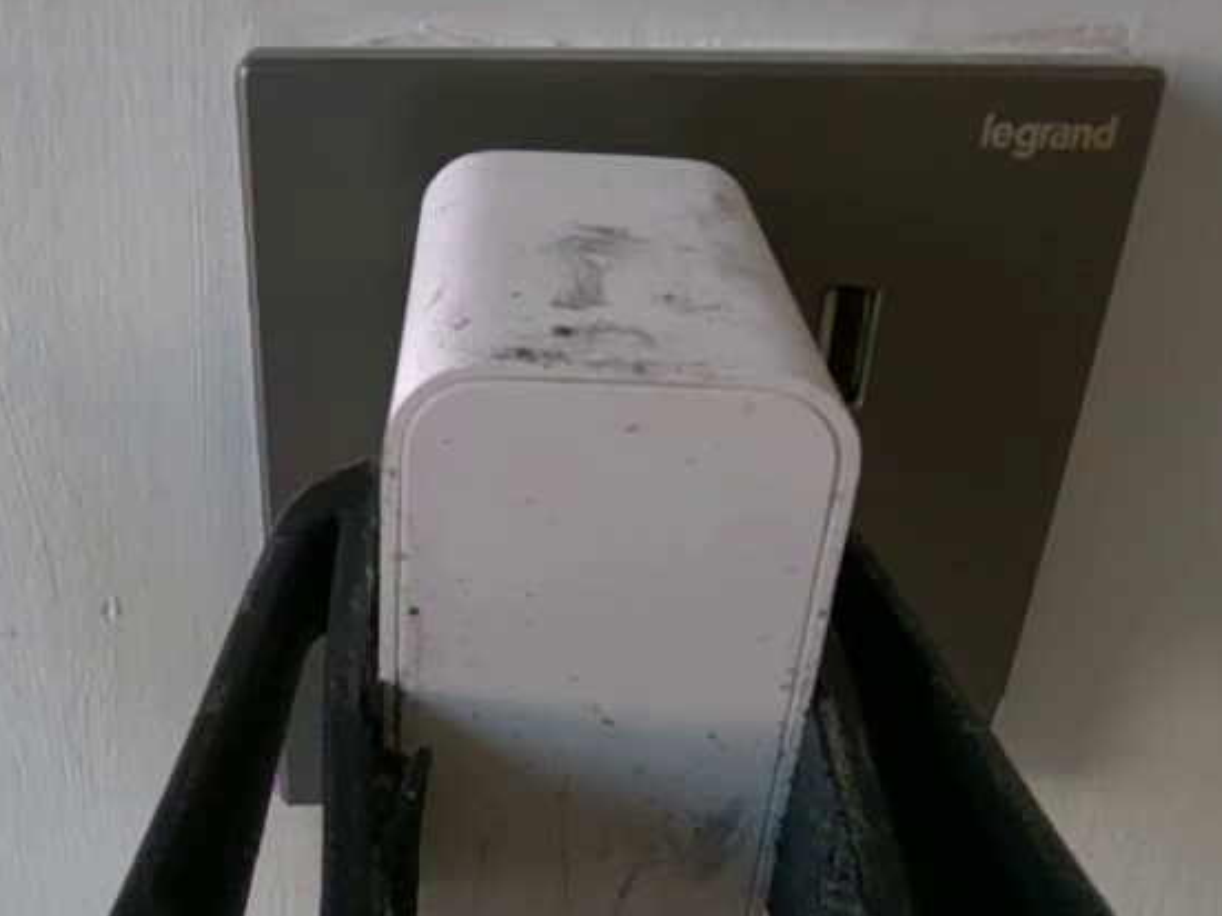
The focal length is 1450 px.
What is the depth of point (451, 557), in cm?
9.6
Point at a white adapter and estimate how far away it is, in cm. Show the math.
Pixel: (619, 458)
Endpoints: (382, 583), (829, 599)
Apparent size = sqrt((829 - 382)^2 + (599 - 583)^2) = 447 px
True size: about 3.0 cm
Distance = focal length * true size / apparent size = 1450 * 3.0 / 447 = 9.7 cm
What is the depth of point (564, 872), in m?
0.108
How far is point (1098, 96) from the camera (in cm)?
14.1
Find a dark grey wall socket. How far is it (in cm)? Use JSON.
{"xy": [934, 176], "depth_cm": 14.6}
